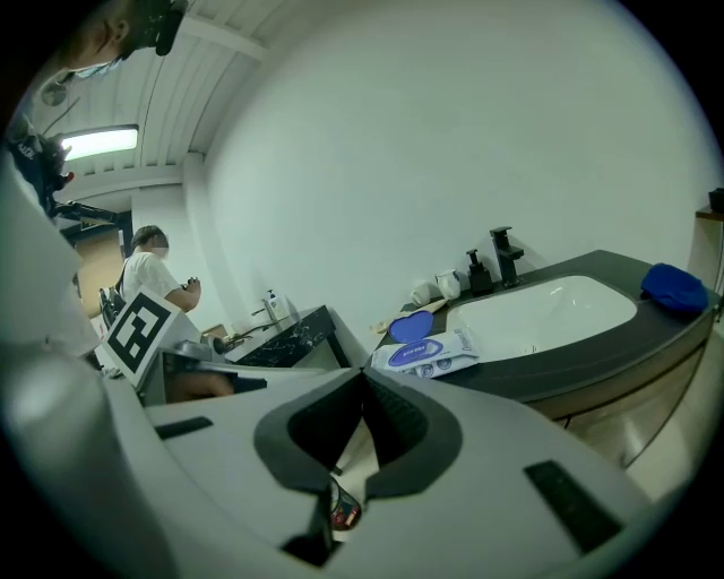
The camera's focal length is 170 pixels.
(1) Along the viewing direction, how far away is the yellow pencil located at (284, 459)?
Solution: Not in view.
(2) Which one is more in the foreground, the surface at (210, 256) or the surface at (420, 235)?
Solution: The surface at (420, 235).
(3) From where this photo was taken, how far away is the surface at (224, 294)?
Solution: 1288 mm.
(4) Give me the depth of the pack located at (428, 353).
Solution: 289 mm.
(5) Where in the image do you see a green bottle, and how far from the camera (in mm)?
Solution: No green bottle in view.
